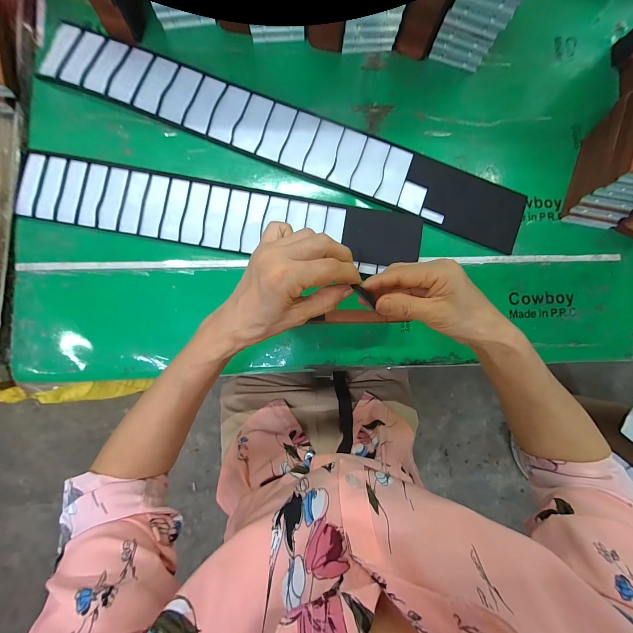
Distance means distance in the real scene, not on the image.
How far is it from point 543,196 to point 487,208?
0.331 feet

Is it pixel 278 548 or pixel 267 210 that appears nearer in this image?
pixel 278 548

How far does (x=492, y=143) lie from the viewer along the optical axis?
0.425 meters

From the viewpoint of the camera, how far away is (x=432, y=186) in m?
0.408

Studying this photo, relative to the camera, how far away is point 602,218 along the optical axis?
16.14 inches

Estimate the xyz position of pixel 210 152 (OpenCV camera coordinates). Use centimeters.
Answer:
(-15.5, -24.0, 39.5)

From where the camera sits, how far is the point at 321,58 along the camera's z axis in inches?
16.98

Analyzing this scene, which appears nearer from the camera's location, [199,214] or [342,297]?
[342,297]

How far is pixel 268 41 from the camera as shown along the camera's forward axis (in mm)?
417

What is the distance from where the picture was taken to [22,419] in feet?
3.238

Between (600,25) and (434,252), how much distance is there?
51.0 centimetres

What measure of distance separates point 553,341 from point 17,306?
76.5 centimetres

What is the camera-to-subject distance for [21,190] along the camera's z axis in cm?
37.6

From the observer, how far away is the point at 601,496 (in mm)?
226

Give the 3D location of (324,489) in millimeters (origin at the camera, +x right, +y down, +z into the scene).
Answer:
(6, 135, 211)

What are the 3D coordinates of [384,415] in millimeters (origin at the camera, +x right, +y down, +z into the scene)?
(112, 163, 447)

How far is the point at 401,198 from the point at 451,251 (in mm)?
110

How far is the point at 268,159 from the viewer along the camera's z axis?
0.398m

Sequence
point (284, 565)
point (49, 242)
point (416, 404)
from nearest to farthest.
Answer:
point (284, 565)
point (49, 242)
point (416, 404)

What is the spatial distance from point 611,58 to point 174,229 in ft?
2.515

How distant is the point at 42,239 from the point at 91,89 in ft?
0.743

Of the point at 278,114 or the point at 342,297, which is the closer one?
the point at 342,297

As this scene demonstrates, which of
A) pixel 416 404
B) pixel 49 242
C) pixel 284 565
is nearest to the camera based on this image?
pixel 284 565
